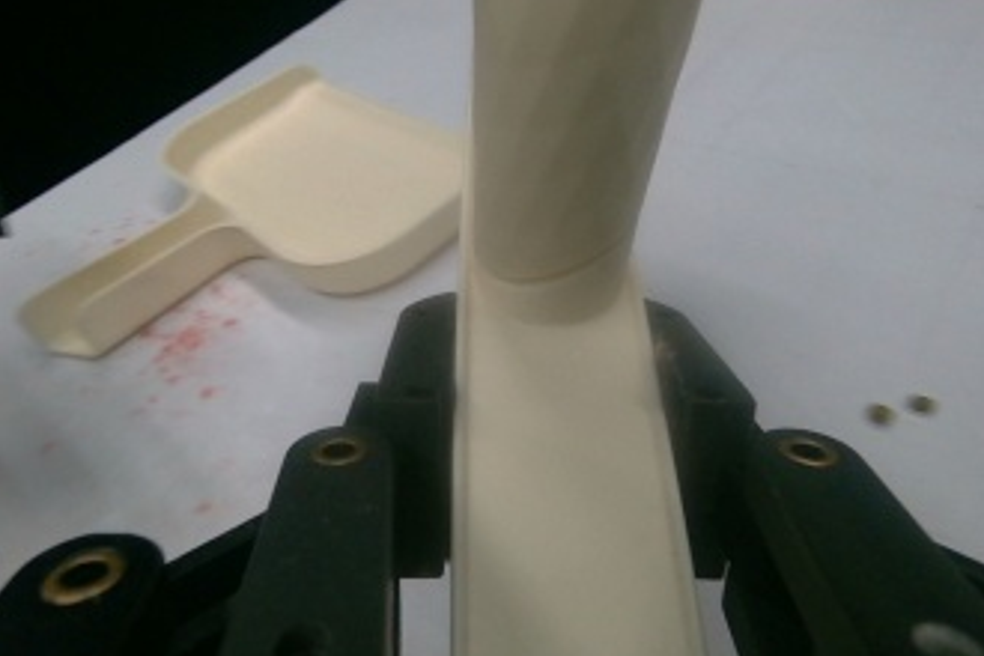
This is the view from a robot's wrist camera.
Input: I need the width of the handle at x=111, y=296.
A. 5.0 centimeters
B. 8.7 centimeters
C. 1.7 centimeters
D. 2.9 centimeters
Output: D. 2.9 centimeters
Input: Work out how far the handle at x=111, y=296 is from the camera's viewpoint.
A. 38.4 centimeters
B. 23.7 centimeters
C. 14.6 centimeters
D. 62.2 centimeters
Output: B. 23.7 centimeters
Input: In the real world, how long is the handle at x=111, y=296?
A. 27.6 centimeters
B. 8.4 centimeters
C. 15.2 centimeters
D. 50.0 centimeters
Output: B. 8.4 centimeters
